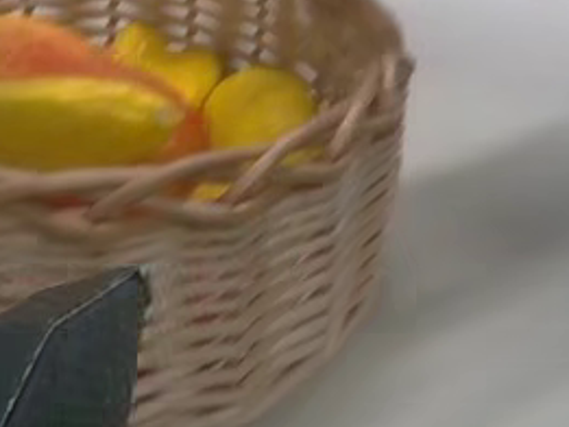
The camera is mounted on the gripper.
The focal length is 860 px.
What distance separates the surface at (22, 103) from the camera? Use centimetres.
Approx. 22.3 cm
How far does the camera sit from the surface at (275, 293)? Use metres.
Approx. 0.229 m
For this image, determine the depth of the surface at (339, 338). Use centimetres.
Approx. 26.5 cm
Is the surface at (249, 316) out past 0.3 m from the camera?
Nope
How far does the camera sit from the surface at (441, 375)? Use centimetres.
Approx. 27.8 cm
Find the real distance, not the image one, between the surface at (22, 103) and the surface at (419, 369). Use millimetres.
Approx. 146 mm
